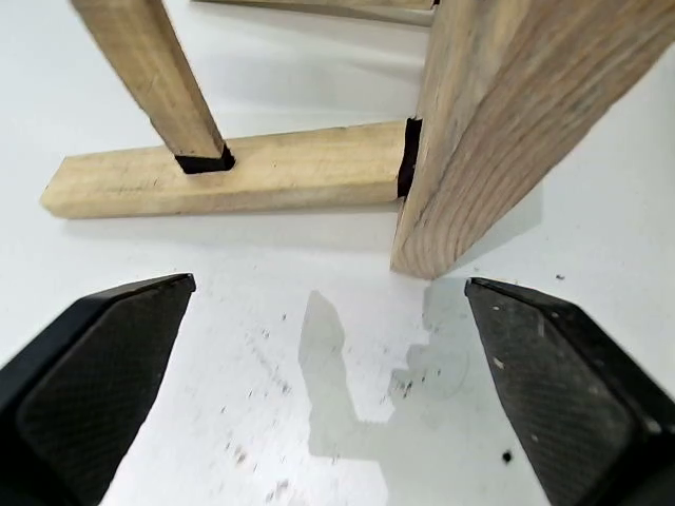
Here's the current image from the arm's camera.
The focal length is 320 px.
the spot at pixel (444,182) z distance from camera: 9.2 centimetres
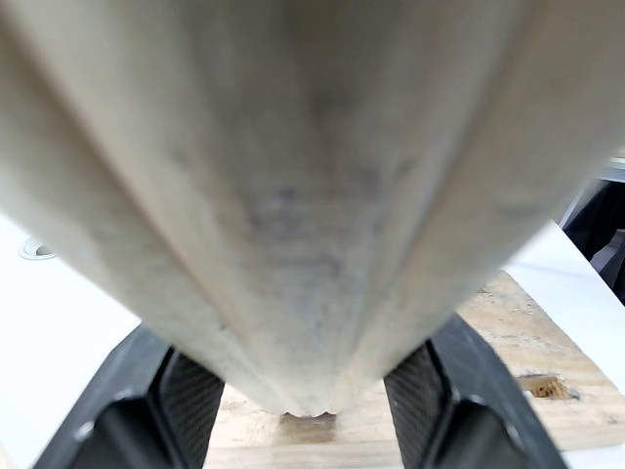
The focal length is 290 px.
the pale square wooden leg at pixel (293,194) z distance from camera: 3.5 centimetres
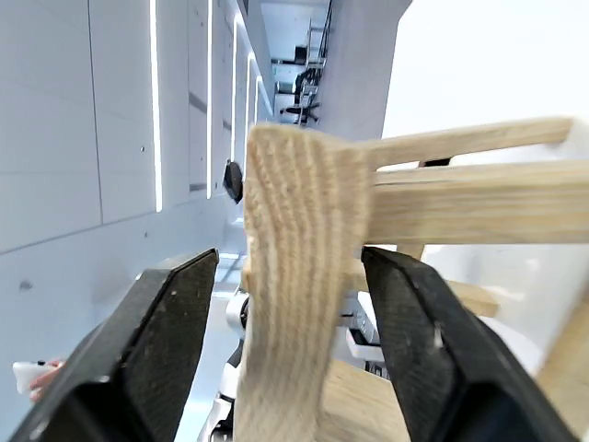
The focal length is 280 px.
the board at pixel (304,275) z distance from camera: 9.1 centimetres
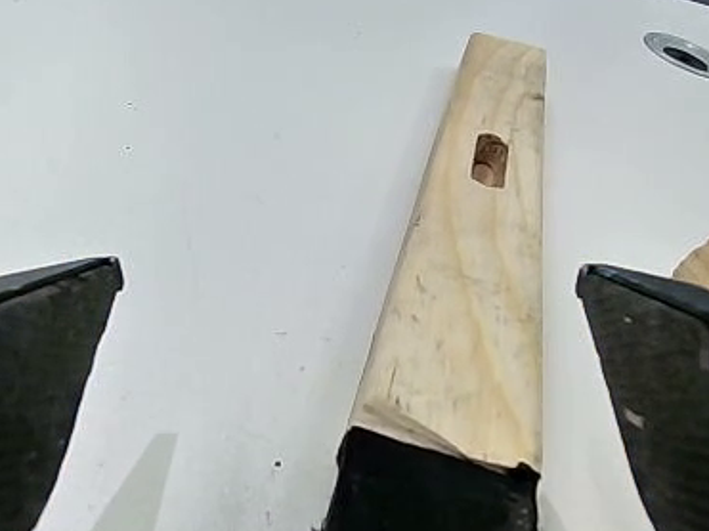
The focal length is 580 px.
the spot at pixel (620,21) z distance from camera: 39.0 centimetres
